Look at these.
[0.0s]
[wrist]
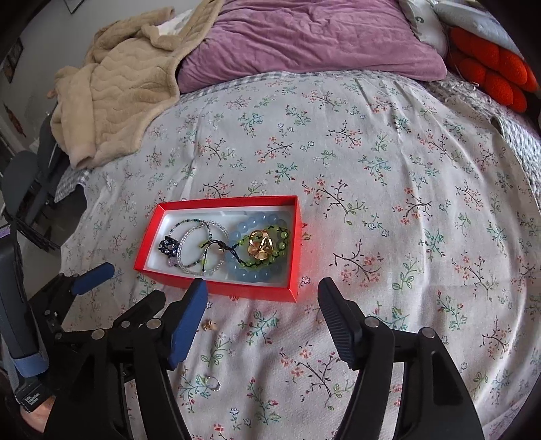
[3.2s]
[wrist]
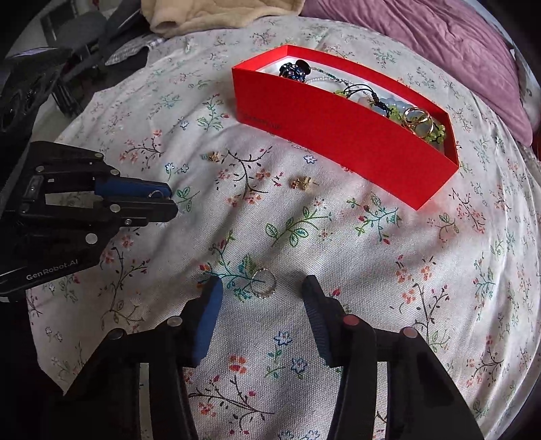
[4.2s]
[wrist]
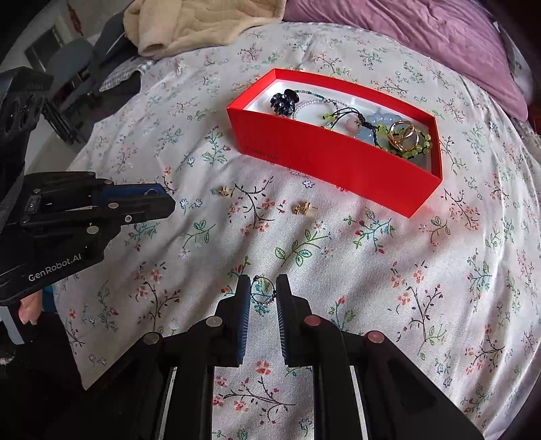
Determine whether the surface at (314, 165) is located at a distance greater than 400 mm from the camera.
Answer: No.
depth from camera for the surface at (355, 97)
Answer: Around 165 mm.
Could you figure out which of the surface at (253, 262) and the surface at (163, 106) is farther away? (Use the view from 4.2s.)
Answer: The surface at (163, 106).
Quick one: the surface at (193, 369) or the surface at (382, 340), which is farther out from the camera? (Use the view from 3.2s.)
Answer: The surface at (193, 369).
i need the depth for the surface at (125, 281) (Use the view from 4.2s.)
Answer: Around 156 mm.
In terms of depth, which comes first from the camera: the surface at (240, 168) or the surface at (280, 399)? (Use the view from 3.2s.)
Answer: The surface at (280, 399).
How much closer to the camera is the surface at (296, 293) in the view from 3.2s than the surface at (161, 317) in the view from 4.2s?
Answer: 26 mm.
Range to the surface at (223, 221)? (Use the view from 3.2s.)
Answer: Around 133 mm.
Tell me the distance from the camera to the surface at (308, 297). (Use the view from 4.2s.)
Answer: Around 140 mm.
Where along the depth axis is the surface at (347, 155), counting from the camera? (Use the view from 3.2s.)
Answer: Around 140 mm.
